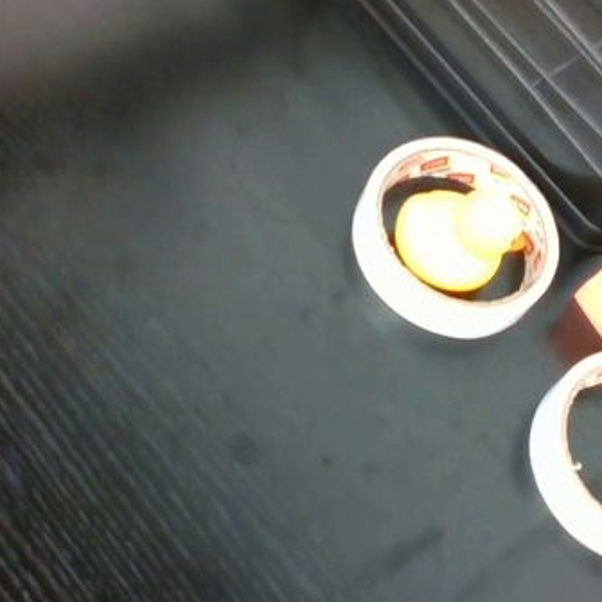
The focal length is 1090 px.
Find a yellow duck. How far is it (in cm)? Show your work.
Pixel: (453, 238)
Endpoints: (460, 193), (460, 292)
Span in the image = 292 - 193 = 99 px
True span ≈ 4.4 cm
Depth = focal length · true span / span in the image = 1090 · 4.4 / 99 = 48.4 cm
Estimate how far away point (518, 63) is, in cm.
54.6
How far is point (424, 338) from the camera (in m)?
0.49
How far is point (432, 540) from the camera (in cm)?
45.2
